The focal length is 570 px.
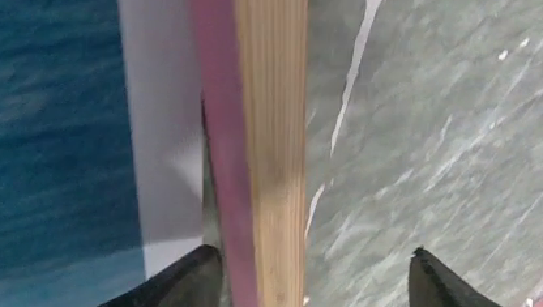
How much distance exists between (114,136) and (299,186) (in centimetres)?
5.1

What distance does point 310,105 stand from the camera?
160mm

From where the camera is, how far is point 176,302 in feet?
0.349

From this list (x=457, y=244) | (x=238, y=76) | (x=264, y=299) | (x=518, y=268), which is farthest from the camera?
(x=518, y=268)

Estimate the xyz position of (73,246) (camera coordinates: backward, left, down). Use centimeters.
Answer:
(-14.0, 4.7, 2.2)

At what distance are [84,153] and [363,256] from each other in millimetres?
136

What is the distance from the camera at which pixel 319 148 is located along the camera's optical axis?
173mm

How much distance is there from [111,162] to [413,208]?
13.6 cm

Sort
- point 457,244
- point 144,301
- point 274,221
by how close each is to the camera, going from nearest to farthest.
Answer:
point 144,301
point 274,221
point 457,244

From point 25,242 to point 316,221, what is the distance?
95mm

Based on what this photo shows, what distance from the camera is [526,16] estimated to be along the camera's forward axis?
0.189 m

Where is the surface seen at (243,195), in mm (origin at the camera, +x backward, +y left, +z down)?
(-147, 7, 11)

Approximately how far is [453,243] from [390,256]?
0.046 metres

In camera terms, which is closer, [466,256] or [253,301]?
[253,301]

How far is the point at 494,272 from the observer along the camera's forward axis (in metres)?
0.328

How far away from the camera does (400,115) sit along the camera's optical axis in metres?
0.185

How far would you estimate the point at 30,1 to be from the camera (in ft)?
0.338

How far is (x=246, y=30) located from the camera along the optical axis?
0.117 m

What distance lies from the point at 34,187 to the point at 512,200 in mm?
233

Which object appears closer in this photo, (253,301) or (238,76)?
(238,76)

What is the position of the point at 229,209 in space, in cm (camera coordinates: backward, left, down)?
(-15.4, 1.1, 1.5)

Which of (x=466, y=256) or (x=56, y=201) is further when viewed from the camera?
(x=466, y=256)

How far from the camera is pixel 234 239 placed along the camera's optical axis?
161mm
